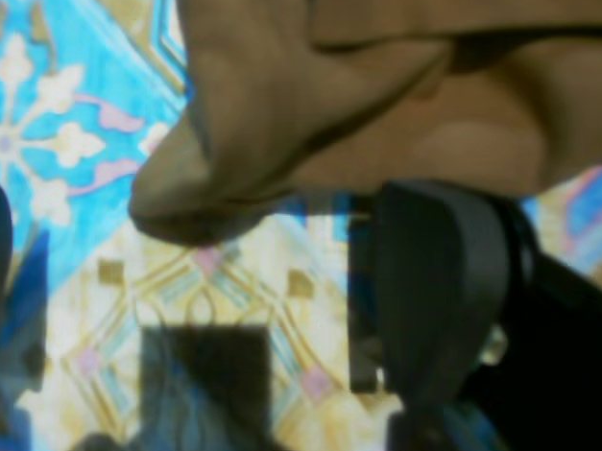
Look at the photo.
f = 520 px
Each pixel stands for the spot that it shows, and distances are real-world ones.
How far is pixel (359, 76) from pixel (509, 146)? 36 millimeters
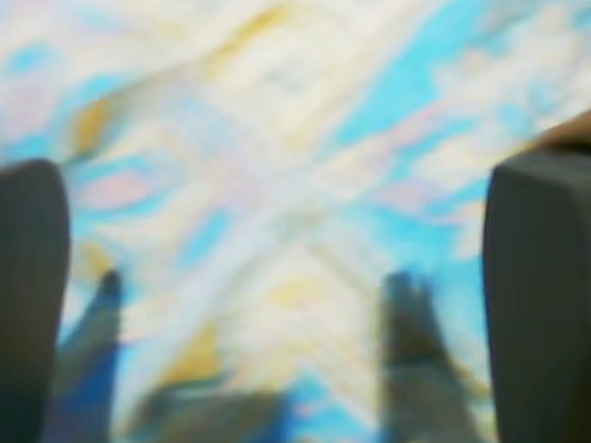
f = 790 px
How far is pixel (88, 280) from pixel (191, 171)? 36 millimeters
